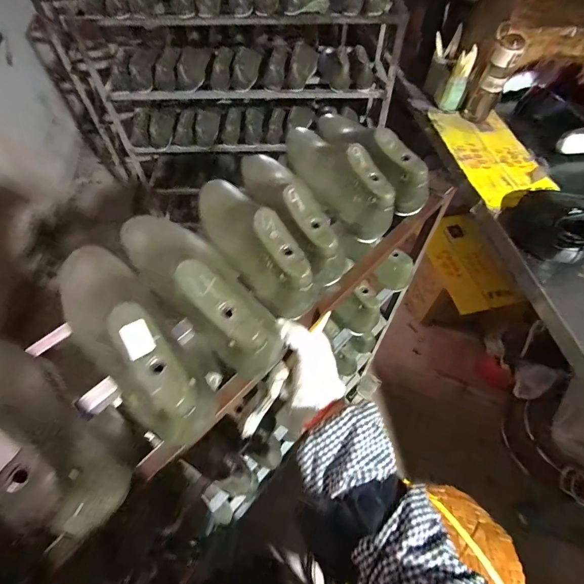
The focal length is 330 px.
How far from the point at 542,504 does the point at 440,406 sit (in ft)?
1.563

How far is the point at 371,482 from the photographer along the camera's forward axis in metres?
0.325

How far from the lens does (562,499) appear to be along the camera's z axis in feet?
3.484

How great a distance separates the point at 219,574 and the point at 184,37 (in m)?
1.875

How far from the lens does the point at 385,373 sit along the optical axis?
1.733 m

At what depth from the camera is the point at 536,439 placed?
117.6 centimetres

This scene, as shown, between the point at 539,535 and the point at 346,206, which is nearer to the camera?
the point at 346,206

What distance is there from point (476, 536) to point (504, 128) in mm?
1105

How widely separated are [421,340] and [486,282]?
17.24 inches

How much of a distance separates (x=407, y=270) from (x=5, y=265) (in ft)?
5.068

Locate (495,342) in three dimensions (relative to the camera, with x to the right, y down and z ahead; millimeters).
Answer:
(799, 200, 1307)

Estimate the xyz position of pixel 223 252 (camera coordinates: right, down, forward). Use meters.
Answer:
(-0.090, -0.052, 0.439)

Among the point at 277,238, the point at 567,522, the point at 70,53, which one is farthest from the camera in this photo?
the point at 70,53

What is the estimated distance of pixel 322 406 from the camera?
362mm

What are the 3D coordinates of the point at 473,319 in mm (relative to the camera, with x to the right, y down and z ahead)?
(764, 114, 1399)

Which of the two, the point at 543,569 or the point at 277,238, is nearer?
the point at 277,238

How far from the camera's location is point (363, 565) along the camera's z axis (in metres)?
0.293

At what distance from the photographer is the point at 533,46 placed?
3.141ft

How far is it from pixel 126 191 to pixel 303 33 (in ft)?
3.867

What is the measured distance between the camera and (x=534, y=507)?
1157 mm

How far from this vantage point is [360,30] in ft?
4.886

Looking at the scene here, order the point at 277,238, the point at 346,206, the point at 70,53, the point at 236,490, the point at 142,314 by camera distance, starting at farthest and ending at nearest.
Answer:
the point at 70,53
the point at 236,490
the point at 346,206
the point at 277,238
the point at 142,314

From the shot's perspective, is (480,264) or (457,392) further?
(457,392)
